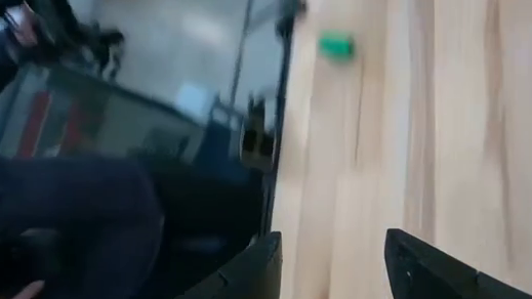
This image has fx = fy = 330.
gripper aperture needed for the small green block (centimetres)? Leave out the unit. 3.5
